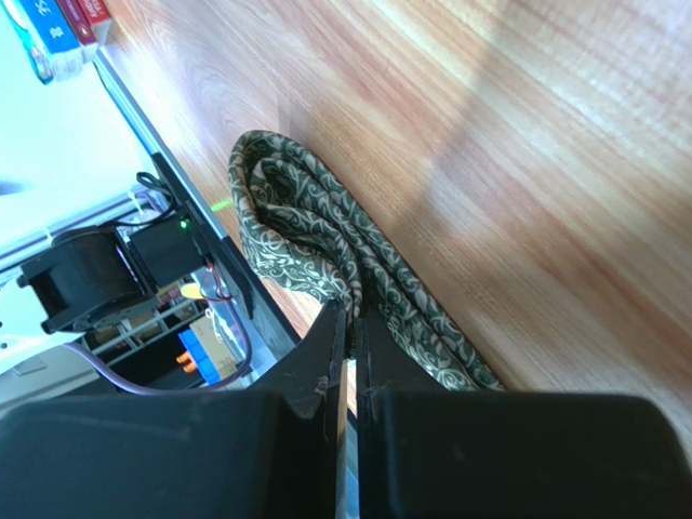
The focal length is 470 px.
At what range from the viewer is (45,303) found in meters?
0.406

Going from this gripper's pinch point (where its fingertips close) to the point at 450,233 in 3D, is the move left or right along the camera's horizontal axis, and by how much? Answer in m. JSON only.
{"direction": "right", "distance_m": 0.023}

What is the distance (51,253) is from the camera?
41.3cm

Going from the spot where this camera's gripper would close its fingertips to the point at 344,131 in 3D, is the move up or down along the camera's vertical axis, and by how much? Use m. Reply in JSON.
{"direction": "up", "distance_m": 0.054}

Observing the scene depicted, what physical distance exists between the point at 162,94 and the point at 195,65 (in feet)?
0.400

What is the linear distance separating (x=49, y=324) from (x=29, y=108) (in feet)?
1.131

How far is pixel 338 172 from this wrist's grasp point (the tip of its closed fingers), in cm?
4.5

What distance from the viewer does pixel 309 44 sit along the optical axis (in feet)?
0.419

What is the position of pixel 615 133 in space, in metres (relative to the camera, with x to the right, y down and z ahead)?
(0.039, -0.018, 0.066)

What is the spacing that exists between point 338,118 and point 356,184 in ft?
0.071

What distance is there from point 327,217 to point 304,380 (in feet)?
0.244

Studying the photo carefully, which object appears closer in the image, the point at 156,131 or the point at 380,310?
the point at 380,310

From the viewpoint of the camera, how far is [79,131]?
2.171 ft

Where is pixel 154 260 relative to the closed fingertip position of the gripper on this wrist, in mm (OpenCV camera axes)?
(-186, -16, 298)

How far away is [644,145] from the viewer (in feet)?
0.208

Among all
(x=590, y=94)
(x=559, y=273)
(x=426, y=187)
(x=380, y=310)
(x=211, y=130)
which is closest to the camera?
(x=590, y=94)

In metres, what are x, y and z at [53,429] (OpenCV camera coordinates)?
(-0.021, 0.012, 0.034)

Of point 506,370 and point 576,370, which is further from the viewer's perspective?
point 506,370

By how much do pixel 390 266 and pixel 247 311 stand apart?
33.6 cm

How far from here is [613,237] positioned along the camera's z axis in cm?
7.5

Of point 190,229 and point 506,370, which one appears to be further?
point 190,229

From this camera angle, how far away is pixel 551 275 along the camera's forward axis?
9.2 cm

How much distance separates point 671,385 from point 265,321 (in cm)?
38.3

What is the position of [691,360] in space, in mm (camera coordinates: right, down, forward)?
(56, 17, 74)

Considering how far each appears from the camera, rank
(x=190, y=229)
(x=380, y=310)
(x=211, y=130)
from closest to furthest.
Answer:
(x=380, y=310)
(x=211, y=130)
(x=190, y=229)

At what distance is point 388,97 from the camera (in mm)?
109

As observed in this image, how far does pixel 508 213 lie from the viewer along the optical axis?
9.4 centimetres
